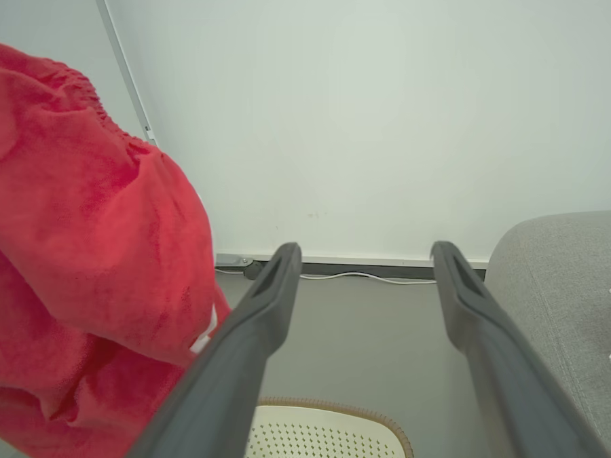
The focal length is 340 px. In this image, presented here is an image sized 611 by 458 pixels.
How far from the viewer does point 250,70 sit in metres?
0.807

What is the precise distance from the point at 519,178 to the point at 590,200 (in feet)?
0.521

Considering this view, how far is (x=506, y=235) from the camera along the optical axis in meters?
0.506

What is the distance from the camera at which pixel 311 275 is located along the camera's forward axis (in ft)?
3.393

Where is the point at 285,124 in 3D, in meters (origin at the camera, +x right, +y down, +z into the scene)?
(-0.047, -0.260, 0.840)

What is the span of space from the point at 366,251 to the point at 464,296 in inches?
33.98

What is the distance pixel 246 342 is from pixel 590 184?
2.751 ft

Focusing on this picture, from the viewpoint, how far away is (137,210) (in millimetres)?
149

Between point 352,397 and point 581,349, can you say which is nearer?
point 581,349

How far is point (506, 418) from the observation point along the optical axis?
56mm

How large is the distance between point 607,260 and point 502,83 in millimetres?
427

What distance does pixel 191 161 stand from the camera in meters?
1.004

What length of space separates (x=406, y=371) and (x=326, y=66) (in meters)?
0.678

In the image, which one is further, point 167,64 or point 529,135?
point 167,64

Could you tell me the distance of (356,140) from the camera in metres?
0.789

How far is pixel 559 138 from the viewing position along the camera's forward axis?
24.05 inches

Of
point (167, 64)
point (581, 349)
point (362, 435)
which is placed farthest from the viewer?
point (167, 64)

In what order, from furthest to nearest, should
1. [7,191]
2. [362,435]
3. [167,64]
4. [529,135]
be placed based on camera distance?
[167,64]
[529,135]
[362,435]
[7,191]

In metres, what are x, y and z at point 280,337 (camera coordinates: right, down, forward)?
(-0.006, 0.028, 0.089)

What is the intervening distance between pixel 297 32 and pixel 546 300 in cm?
69.3

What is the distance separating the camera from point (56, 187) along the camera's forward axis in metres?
0.146

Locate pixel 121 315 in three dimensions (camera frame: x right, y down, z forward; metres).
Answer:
(-0.071, 0.034, 0.140)

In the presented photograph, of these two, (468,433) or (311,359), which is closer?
(468,433)
